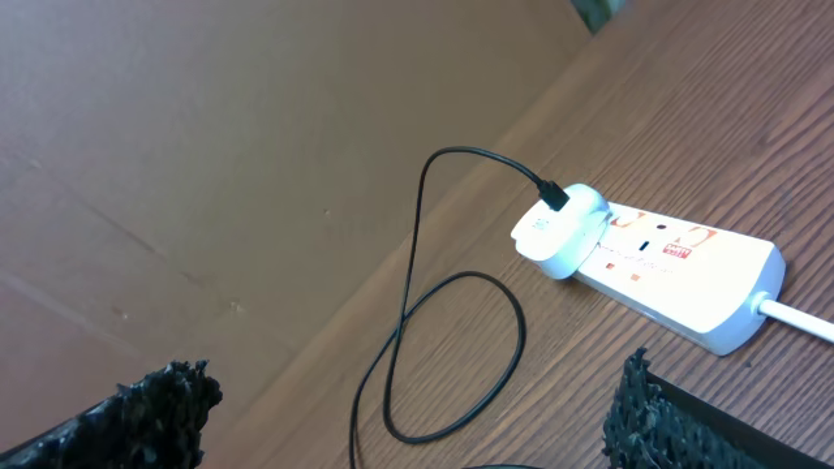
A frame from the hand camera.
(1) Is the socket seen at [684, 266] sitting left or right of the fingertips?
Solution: right
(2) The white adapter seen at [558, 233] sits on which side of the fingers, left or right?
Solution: right
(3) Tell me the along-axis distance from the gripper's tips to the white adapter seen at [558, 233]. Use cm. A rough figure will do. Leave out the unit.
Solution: 20
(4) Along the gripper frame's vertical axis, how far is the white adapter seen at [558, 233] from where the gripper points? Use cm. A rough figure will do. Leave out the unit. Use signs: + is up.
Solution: -5
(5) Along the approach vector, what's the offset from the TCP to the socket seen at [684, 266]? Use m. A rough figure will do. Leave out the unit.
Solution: 0.14
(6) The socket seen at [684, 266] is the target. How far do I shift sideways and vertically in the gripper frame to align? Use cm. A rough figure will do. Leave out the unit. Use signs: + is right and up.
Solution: (16, -5)
